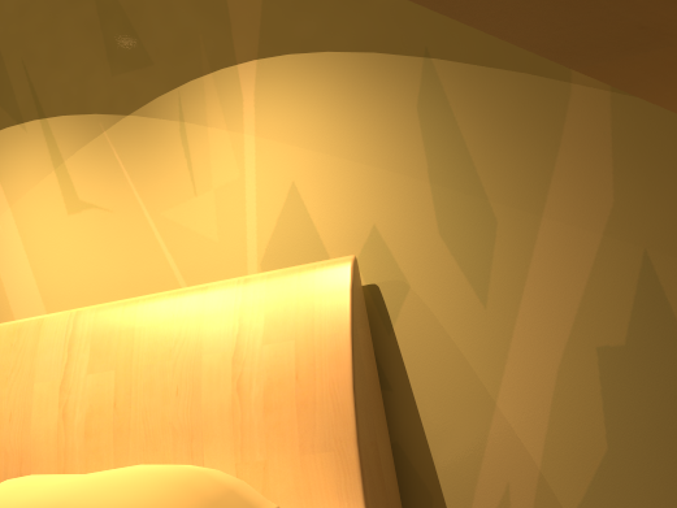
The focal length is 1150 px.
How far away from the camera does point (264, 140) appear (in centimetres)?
257

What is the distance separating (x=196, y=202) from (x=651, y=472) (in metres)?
1.16

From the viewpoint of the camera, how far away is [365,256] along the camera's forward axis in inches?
97.5

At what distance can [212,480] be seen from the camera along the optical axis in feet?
7.03

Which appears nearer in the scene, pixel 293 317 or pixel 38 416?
pixel 293 317

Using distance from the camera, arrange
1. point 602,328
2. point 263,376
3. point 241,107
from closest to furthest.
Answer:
point 602,328 → point 263,376 → point 241,107

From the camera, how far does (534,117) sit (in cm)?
230

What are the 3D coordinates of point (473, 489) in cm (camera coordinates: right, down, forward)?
(28, 49, 240)

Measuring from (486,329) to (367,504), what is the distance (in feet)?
1.40

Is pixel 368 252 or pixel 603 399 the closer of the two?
pixel 603 399

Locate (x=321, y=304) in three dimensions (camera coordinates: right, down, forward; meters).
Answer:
(-0.03, 0.11, 2.41)

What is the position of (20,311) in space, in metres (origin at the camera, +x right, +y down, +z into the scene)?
(-0.78, 0.14, 2.88)

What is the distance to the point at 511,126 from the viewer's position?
2324 mm

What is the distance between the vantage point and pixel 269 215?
8.43 ft

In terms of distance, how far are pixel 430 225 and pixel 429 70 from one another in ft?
1.06

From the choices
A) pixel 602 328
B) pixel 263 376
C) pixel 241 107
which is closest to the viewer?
pixel 602 328

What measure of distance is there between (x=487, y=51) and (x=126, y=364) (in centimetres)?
105

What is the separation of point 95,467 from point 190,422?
0.26 meters

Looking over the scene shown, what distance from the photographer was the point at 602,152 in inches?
88.5

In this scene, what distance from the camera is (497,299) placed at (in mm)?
2357

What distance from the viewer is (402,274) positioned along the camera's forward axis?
2.44 meters

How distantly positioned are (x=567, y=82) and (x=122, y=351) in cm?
114
